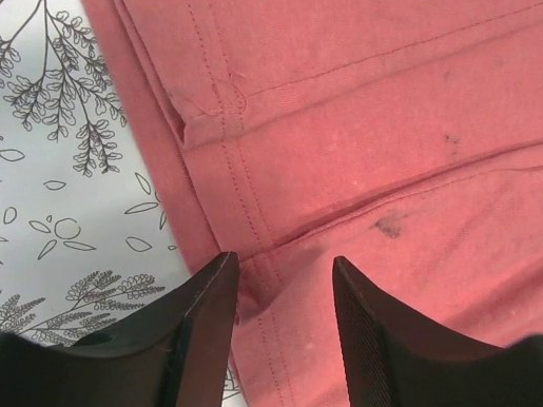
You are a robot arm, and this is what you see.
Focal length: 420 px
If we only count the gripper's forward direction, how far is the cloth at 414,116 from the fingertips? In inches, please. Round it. Roughly 2 inches ahead of the tips.
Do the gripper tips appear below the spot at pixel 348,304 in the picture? No.
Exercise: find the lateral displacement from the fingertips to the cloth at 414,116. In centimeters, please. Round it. Just about 5 centimeters to the right.
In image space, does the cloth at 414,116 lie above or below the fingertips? In the picture, the cloth at 414,116 is above the fingertips.
